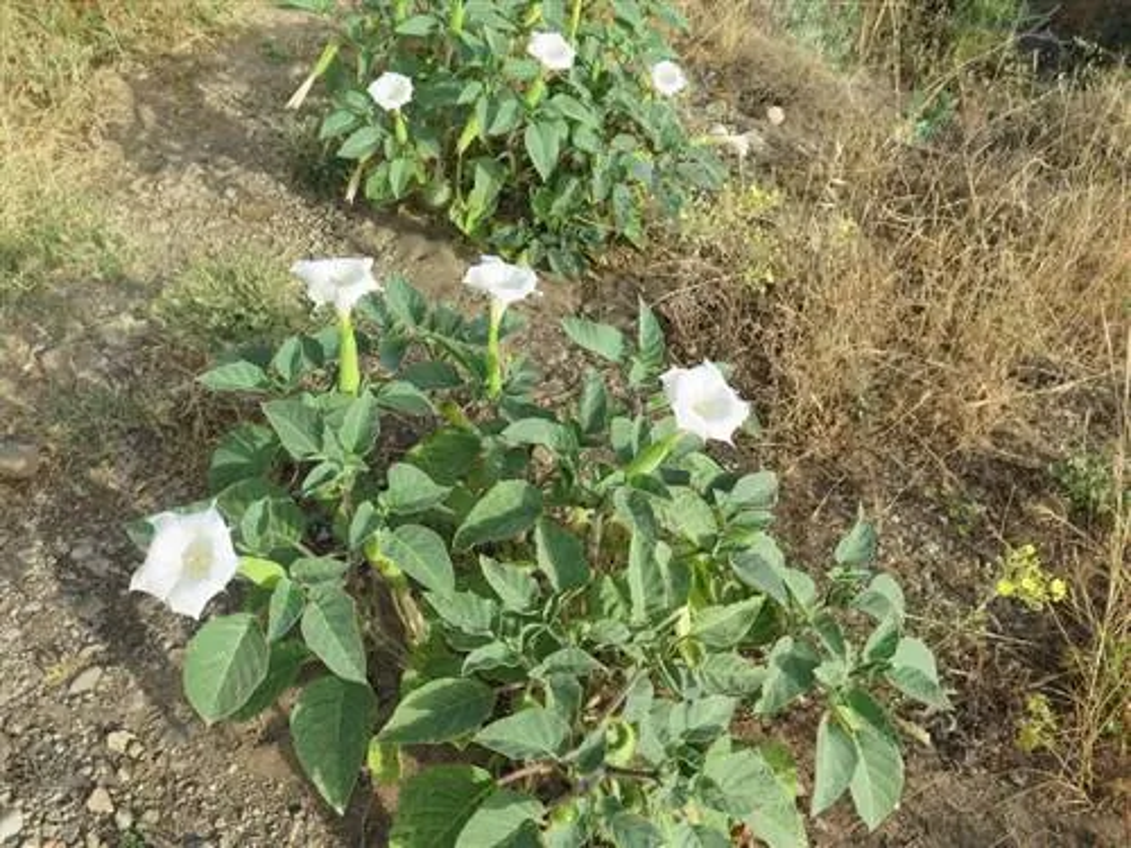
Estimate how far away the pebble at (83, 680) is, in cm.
195.2
